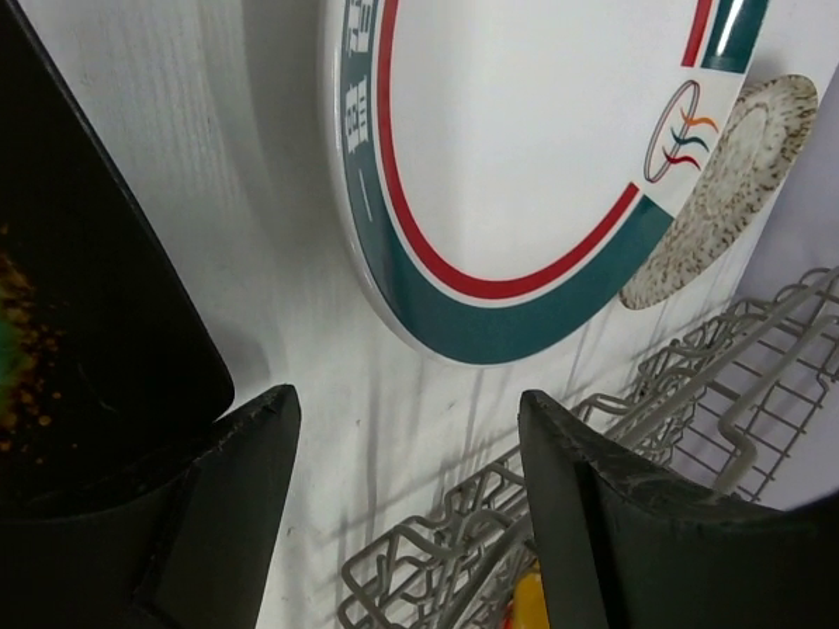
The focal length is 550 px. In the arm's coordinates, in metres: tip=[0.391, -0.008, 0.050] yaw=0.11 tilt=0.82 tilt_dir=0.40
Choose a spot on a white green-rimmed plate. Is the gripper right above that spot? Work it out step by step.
White green-rimmed plate: pixel (523, 138)
Spot straight below the gripper: (331, 344)
Error right in the image ≈ 0.076 m
Error up in the image ≈ 0.046 m
Image right, in the arm's axes = (cos(yaw), sin(yaw)) = (cos(0.11), sin(0.11)) = (0.994, 0.110)
Image up, in the arm's axes = (-sin(yaw), cos(yaw)) = (-0.110, 0.994)
Move = error right * image right + error up * image up = 0.076 * (0.994, 0.110) + 0.046 * (-0.110, 0.994) = (0.070, 0.054) m
Goal = tip + move = (0.391, -0.008) + (0.070, 0.054) = (0.461, 0.046) m
Length of the move = sqrt(0.070^2 + 0.054^2) = 0.088 m
Lined up (within 0.02 m)? 0.088 >= 0.02, so no
